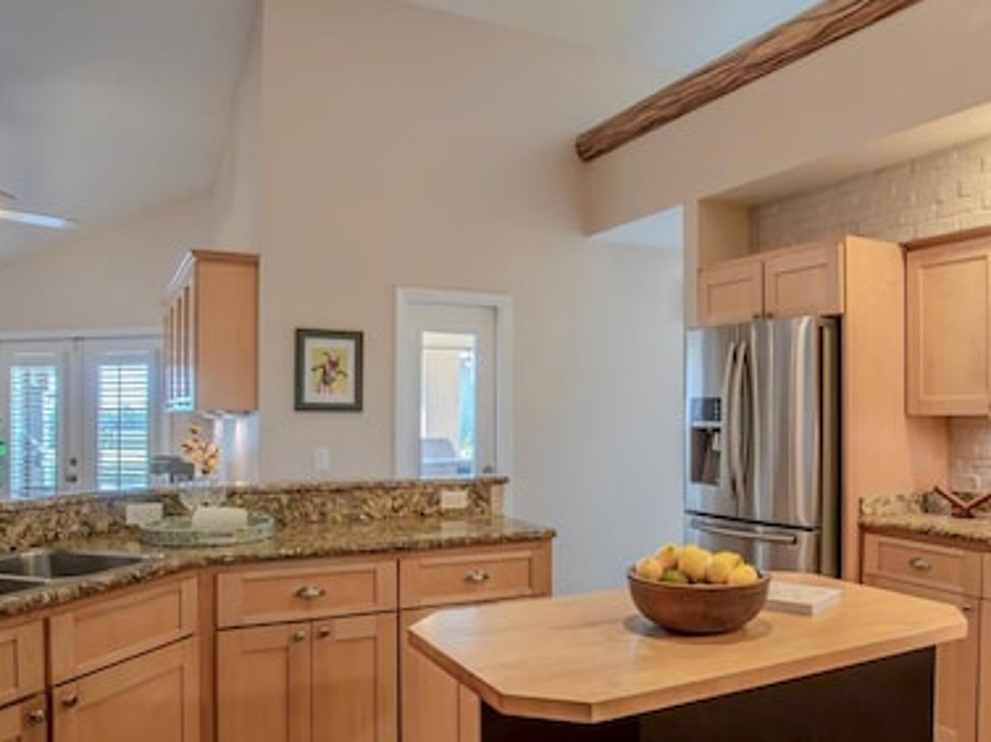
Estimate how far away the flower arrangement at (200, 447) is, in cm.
296.5
